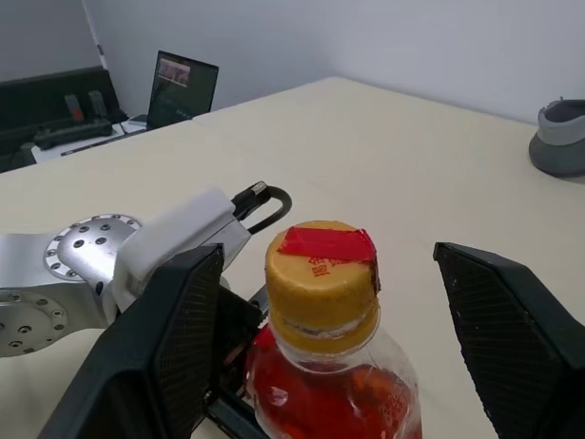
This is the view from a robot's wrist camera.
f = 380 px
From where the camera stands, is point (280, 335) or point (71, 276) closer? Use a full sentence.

Of the two, point (280, 335) and point (71, 276), the one nearest the camera is point (280, 335).

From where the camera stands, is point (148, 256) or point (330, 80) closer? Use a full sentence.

Of the two, point (148, 256) and point (330, 80), the one nearest the camera is point (148, 256).

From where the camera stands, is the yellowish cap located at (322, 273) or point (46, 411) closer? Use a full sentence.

Of the two, the yellowish cap located at (322, 273) and point (46, 411), the one nearest the camera is the yellowish cap located at (322, 273).

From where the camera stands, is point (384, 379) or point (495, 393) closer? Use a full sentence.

Of the two, point (384, 379) and point (495, 393), the one nearest the camera is point (495, 393).

